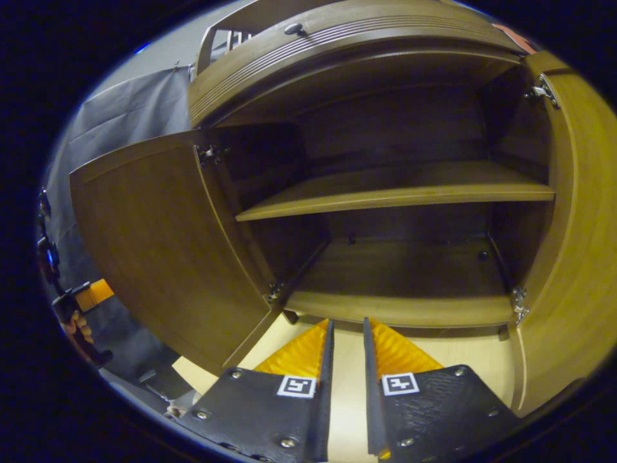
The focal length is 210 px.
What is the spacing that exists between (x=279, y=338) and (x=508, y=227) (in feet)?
2.325

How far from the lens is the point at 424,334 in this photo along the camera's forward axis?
37.6 cm

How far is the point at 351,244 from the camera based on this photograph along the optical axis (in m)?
0.704

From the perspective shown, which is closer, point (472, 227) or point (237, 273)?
point (237, 273)

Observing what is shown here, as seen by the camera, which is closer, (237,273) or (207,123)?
(207,123)

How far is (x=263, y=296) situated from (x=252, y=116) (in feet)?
1.486

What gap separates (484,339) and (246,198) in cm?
65.4

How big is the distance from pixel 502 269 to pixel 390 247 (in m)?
0.359

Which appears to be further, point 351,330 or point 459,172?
point 351,330

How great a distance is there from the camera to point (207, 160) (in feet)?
1.098

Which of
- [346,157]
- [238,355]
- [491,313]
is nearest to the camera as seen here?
[491,313]

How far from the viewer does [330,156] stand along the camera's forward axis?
1.796ft

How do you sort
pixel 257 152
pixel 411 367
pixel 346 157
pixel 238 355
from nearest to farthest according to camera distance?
pixel 411 367 → pixel 238 355 → pixel 257 152 → pixel 346 157

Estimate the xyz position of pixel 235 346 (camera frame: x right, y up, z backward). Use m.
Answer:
(-0.169, -0.271, -0.357)

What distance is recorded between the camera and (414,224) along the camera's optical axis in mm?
579

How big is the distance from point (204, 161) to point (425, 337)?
0.634 meters

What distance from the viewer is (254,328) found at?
416 mm

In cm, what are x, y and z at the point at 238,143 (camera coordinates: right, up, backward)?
(-16.0, 21.3, -39.0)

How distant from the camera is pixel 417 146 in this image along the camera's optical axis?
0.415 m

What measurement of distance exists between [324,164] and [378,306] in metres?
0.454

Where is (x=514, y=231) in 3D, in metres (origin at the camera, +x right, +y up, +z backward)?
(0.420, 0.003, -0.265)

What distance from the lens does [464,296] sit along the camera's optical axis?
1.110 feet

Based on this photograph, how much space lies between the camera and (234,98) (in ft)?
0.785
